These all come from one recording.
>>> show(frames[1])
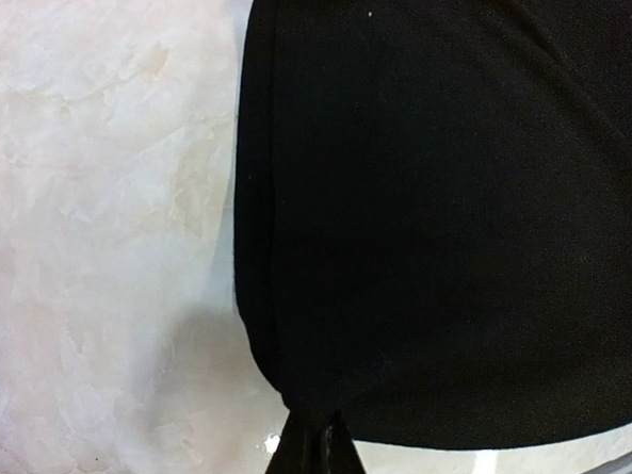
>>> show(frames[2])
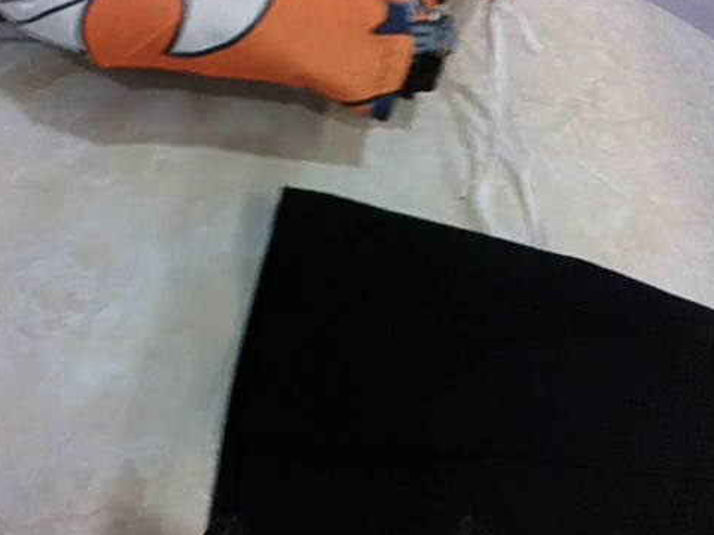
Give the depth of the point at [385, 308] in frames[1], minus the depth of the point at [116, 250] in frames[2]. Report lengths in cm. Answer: -2.5 cm
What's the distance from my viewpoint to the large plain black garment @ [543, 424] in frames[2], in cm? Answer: 18.9 cm
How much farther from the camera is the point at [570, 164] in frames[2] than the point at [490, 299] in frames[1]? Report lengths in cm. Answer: 9.5 cm
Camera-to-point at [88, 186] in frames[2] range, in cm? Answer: 19.3 cm
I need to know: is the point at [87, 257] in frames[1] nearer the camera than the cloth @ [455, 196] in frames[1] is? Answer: Yep
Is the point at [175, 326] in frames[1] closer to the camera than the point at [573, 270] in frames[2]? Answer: Yep
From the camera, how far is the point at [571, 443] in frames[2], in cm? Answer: 18.8 cm
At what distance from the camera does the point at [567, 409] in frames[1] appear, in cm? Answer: 16.4 cm
